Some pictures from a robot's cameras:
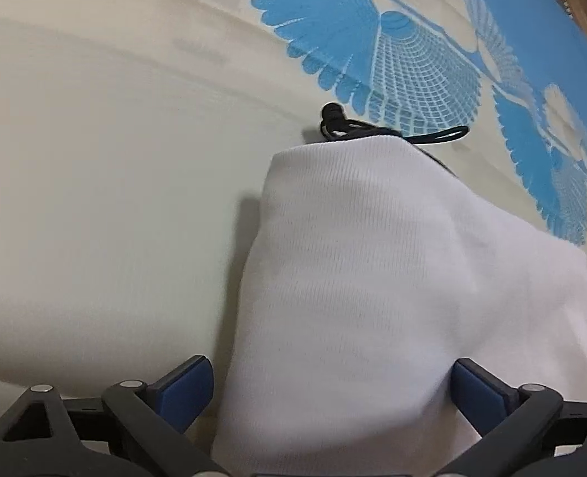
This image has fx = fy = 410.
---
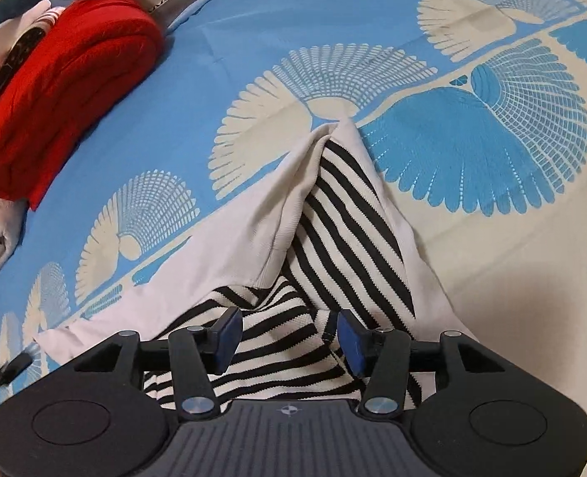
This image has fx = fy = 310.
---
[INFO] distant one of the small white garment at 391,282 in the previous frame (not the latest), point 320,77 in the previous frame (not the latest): point 320,77 in the previous frame (not the latest)
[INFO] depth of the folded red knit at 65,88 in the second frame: 45.3 cm
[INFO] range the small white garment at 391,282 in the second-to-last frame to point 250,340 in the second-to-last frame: 5.1 cm
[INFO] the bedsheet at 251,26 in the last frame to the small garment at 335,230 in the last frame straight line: 41.2 cm
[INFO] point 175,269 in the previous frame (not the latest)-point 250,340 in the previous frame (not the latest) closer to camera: point 250,340 in the previous frame (not the latest)
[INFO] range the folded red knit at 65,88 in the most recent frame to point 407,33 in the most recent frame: 62.4 cm
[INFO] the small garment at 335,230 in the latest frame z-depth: 23.6 cm
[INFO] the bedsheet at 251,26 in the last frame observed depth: 43.1 cm
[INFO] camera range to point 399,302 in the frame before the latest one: 13.0 cm
